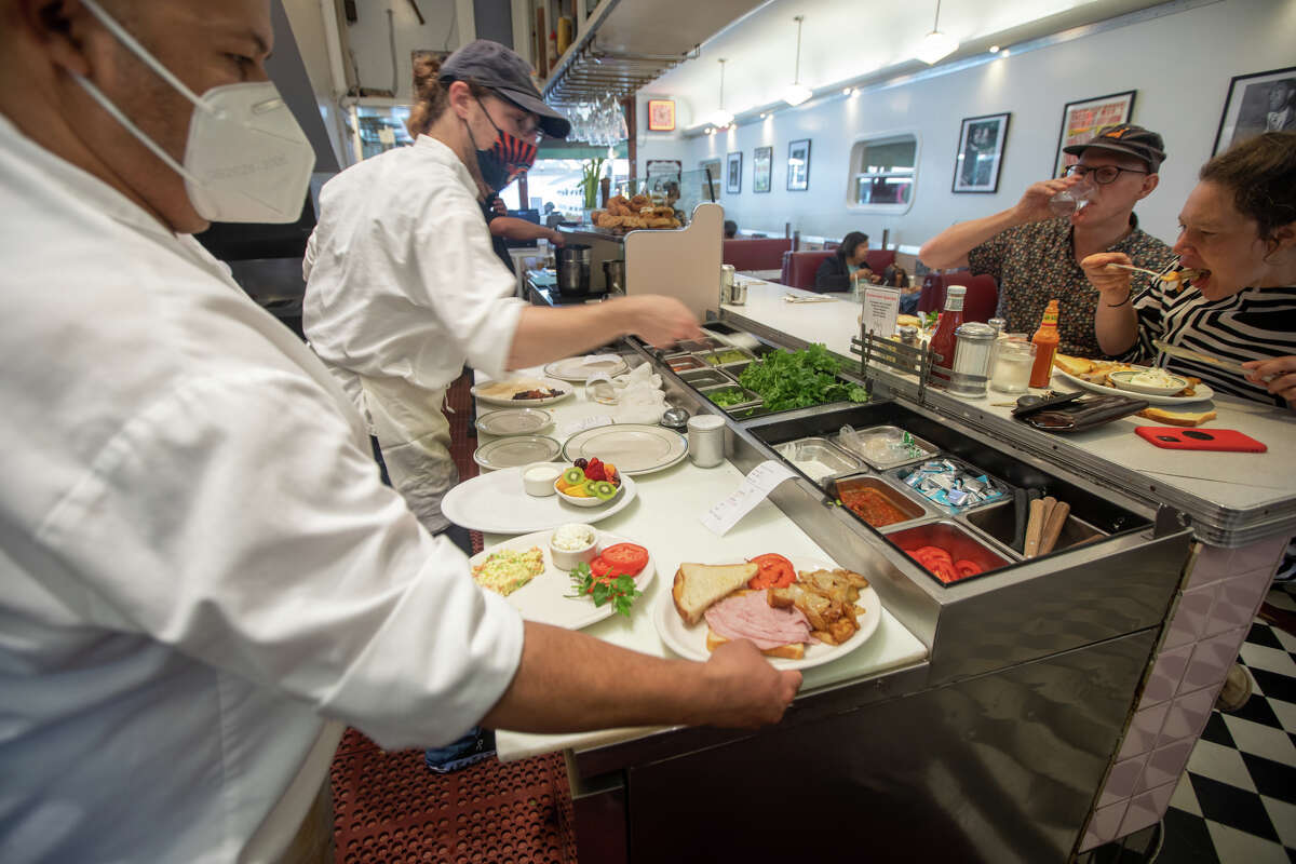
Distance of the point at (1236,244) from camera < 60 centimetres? no
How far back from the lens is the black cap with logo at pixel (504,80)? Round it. 112 centimetres
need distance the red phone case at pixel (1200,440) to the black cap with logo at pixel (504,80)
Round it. 112 centimetres
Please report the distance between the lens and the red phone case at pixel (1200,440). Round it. 88 centimetres
